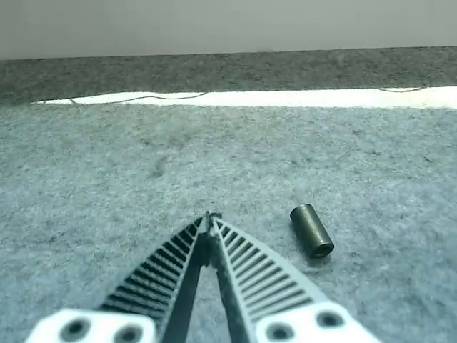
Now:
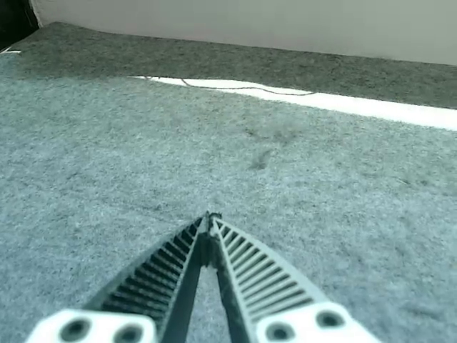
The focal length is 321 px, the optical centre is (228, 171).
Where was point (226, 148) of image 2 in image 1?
[122, 162]
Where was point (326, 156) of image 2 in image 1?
[221, 151]
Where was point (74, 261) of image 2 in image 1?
out of view
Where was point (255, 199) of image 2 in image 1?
[155, 208]
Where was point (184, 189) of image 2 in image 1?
[80, 213]
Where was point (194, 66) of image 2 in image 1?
[82, 84]
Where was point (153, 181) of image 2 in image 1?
[45, 212]
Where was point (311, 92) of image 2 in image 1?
[203, 93]
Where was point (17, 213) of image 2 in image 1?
out of view
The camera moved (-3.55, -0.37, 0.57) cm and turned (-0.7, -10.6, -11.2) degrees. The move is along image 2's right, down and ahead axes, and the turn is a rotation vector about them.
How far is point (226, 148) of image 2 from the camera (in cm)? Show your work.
Match in image 1: (122, 162)
Lens distortion: small
Without the rotation = (122, 162) rotated by (0.7, 10.6, 11.2) degrees = (188, 145)
Parallax in x = 188 - 226 = -38 px
Pixels from centre = 188 - 228 = -40 px
Depth = (focal length * move right - pixels from centre * move ahead) / parallax = (321 * (-3.55) - (-40) * 0.57) / (-38) = (-1139.55 - (-22.8)) / (-38) = -1116.75 / (-38) = 29.4 cm
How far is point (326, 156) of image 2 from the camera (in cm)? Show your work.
Match in image 1: (221, 151)
Lens distortion: small
Without the rotation = (221, 151) rotated by (0.7, 10.6, 11.2) degrees = (285, 152)
Parallax in x = 285 - 326 = -41 px
Pixels from centre = 285 - 228 = 57 px
Depth = (focal length * move right - pixels from centre * move ahead) / parallax = (321 * (-3.55) - 57 * 0.57) / (-41) = (-1139.55 - 32.49) / (-41) = -1172.04 / (-41) = 28.6 cm
